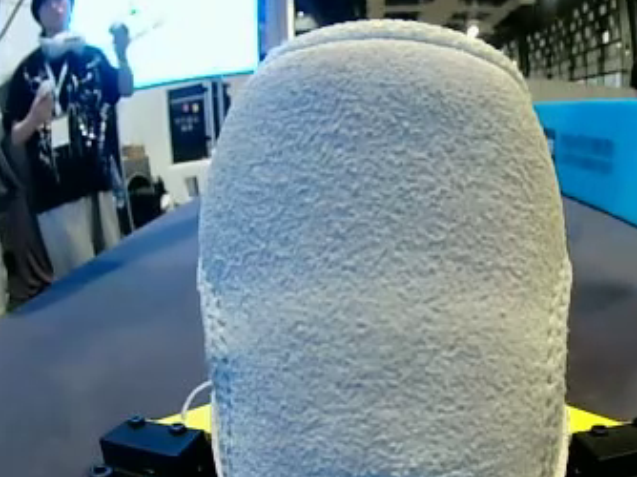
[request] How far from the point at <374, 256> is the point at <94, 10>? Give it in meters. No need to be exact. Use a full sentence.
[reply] Going straight from the point at <94, 10> to the point at <374, 256> covers 2.22 meters.
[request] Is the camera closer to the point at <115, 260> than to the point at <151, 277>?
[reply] No.
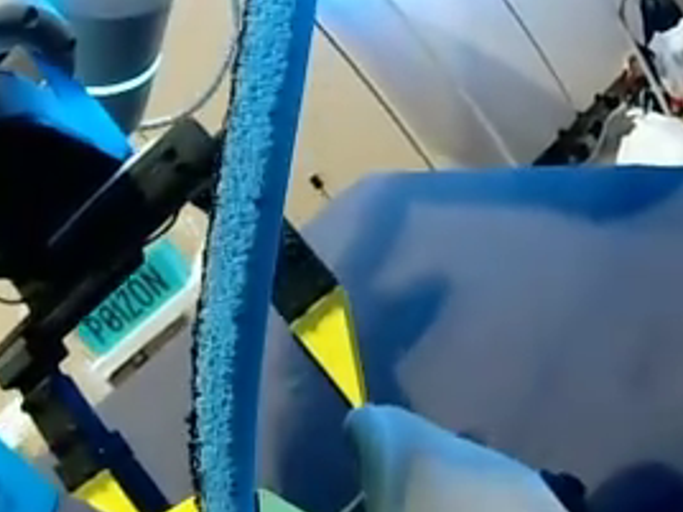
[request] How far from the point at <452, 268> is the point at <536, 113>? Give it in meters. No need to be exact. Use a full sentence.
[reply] Going straight from the point at <536, 113> to the point at <452, 268> covers 2.14 meters.
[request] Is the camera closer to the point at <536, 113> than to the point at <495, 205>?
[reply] No.
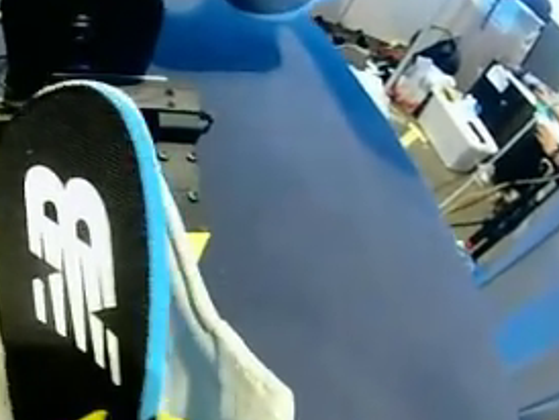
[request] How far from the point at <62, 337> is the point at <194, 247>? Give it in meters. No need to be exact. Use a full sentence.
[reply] Going straight from the point at <194, 247> to the point at <62, 337> covers 0.08 meters.
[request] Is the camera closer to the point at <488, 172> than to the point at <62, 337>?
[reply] No.
